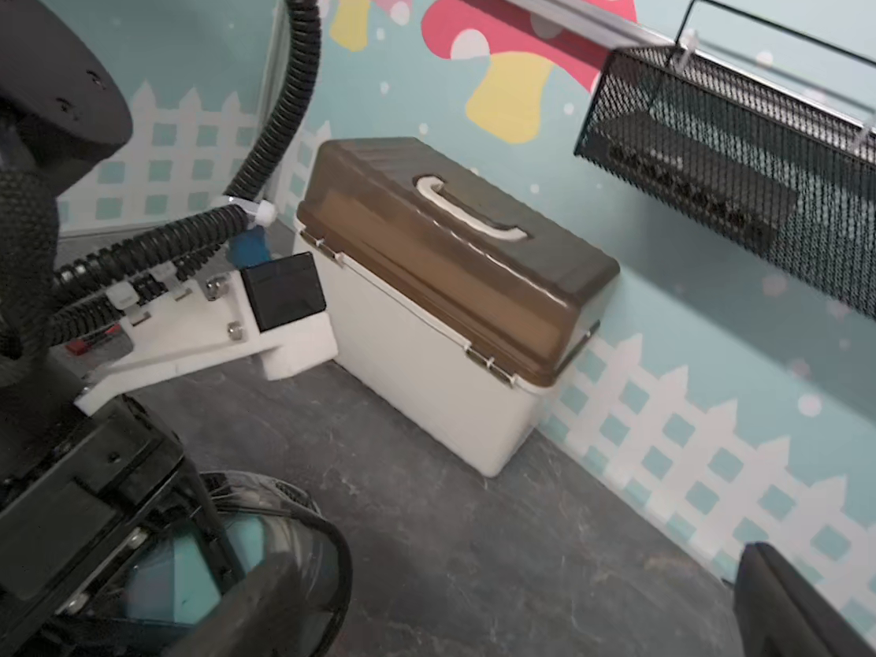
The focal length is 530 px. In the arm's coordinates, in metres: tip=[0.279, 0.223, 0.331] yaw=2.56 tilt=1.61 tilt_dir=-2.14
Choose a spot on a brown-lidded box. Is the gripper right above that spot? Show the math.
Brown-lidded box: pixel (463, 250)
Going straight down, the gripper lands: below the picture
Gap right in the picture ≈ -0.015 m
Gap up in the picture ≈ 0.405 m
Picture right, in the arm's axes = (cos(yaw), sin(yaw)) = (cos(2.56), sin(2.56)) = (-0.836, 0.549)
Picture up, in the arm's axes = (-sin(yaw), cos(yaw)) = (-0.549, -0.836)
Move = gap right × picture right + gap up × picture up = -0.015 × (-0.836, 0.549) + 0.405 × (-0.549, -0.836) = (-0.210, -0.347) m
Goal = tip + move = (0.279, 0.223) + (-0.210, -0.347) = (0.069, -0.124) m
Length of the move = √((-0.210)² + (-0.347)²) = 0.406 m
Lined up (within 0.02 m)? 0.406 ≥ 0.02, so no
